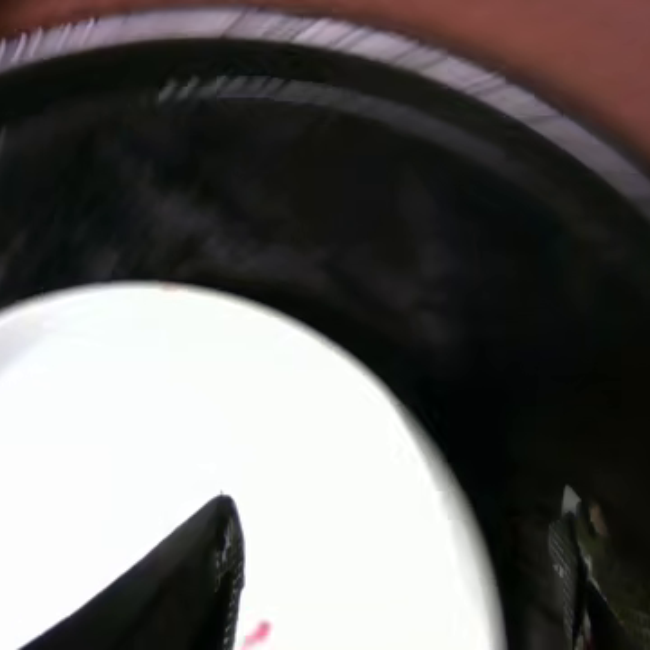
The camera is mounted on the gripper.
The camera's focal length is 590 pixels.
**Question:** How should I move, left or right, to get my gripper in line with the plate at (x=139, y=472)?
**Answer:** left

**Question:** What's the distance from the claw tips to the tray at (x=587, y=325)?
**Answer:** 0.097 m

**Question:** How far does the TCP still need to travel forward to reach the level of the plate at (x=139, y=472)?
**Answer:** 0.058 m

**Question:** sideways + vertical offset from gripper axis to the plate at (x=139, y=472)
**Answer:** 0.068 m left; 0.034 m down

